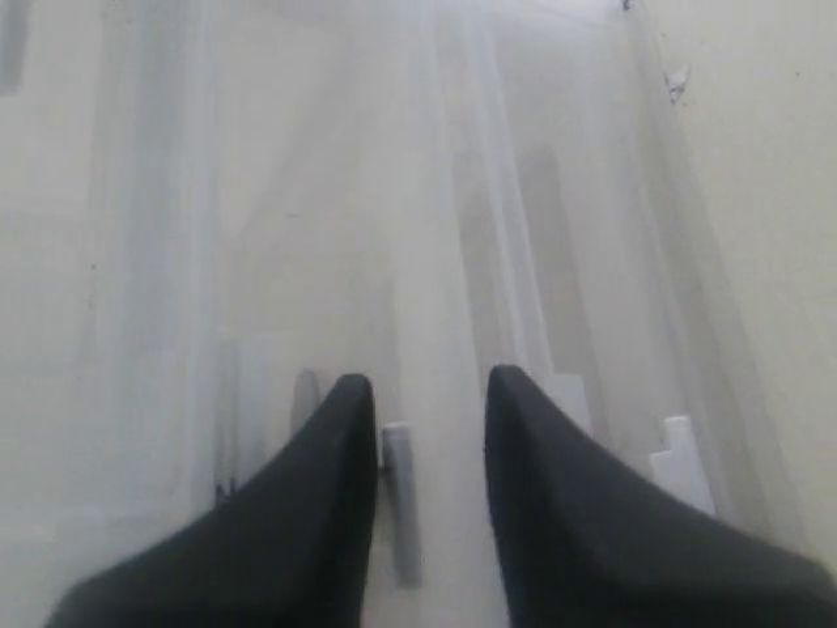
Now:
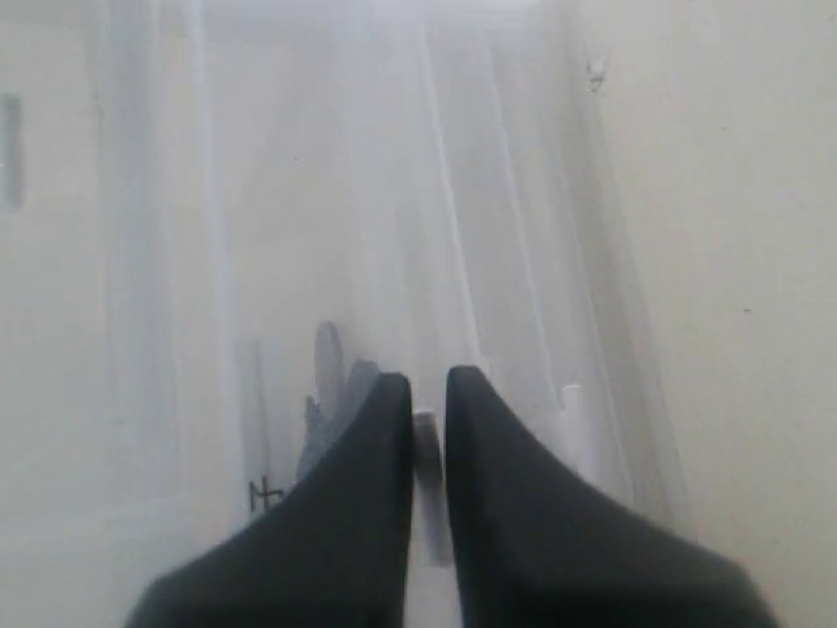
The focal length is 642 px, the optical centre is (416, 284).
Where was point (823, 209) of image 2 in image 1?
out of view
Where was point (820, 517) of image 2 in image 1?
out of view
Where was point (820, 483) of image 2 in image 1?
out of view
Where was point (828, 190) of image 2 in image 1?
out of view
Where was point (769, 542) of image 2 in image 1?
out of view
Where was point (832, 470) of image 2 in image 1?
out of view
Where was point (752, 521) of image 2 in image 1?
out of view
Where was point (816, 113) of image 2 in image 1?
out of view
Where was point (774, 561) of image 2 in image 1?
out of view
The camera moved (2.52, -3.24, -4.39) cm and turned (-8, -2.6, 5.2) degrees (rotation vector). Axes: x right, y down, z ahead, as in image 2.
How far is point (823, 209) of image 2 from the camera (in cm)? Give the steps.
Match in image 1: out of view, so can't triangulate
Depth by eye ~ 15.9 cm
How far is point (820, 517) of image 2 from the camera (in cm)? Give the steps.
Match in image 1: out of view, so can't triangulate
Depth by eye ~ 16.3 cm
